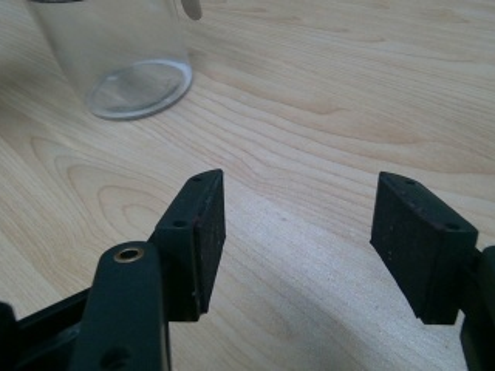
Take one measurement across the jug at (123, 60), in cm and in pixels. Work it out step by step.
Physical size ≈ 7.4 cm
Opposite edges: (58, 60), (187, 60)
Apparent size = 187 - 58 = 129 px
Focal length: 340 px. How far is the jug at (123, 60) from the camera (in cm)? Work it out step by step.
Depth = focal length · physical size / apparent size = 340 · 7.4 / 129 = 19.5 cm
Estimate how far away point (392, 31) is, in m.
0.271
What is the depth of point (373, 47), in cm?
25.7
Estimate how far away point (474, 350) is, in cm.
6.5
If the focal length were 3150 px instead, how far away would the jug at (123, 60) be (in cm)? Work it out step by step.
Depth = focal length · physical size / apparent size = 3150 · 7.4 / 129 = 180.7 cm
